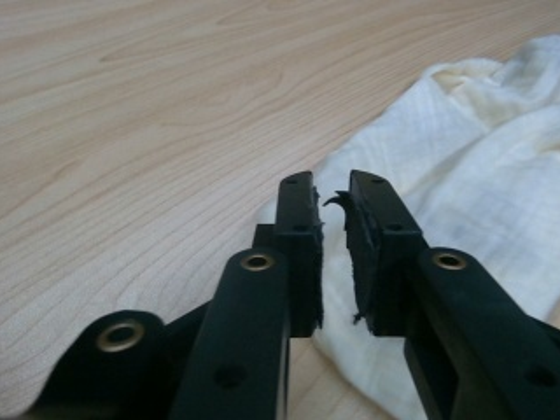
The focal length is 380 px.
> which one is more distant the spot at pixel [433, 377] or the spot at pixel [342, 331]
the spot at pixel [342, 331]
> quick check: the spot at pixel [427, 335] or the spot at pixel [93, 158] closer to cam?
the spot at pixel [427, 335]
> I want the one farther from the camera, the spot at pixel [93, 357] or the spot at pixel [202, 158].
the spot at pixel [202, 158]
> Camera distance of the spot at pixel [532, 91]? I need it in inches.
7.8 in
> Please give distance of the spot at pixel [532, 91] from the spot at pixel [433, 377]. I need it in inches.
7.8 in
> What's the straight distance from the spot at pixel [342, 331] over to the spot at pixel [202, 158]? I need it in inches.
4.1 in
